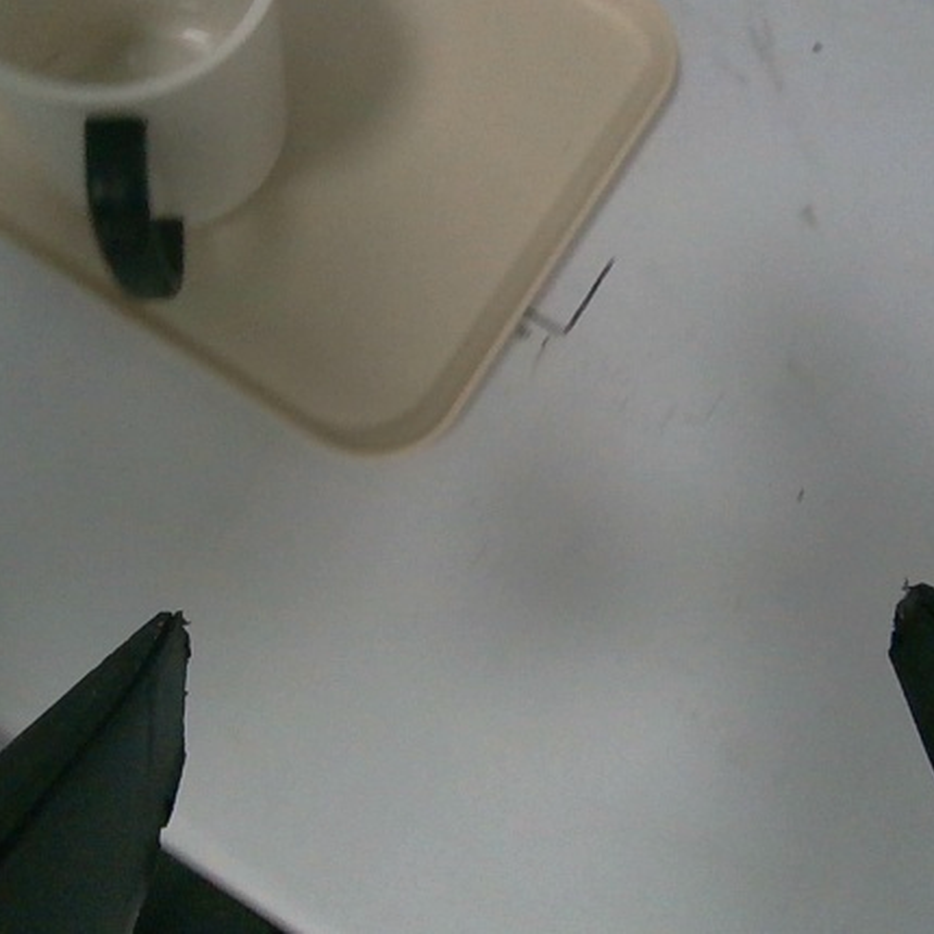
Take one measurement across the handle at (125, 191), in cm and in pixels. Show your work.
Actual span ≈ 5.4 cm
Endpoints: (101, 119), (161, 298)
Apparent span = √((161 - 101)² + (298 - 119)²) = 189 px
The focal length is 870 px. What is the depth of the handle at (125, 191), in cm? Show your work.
Depth = focal length · actual span / apparent span = 870 · 5.4 / 189 = 24.9 cm
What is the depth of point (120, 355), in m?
0.295
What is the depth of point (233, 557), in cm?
28.4
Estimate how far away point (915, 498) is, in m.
0.313
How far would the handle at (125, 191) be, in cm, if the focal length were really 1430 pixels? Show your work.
Depth = focal length · actual span / apparent span = 1430 · 5.4 / 189 = 40.9 cm
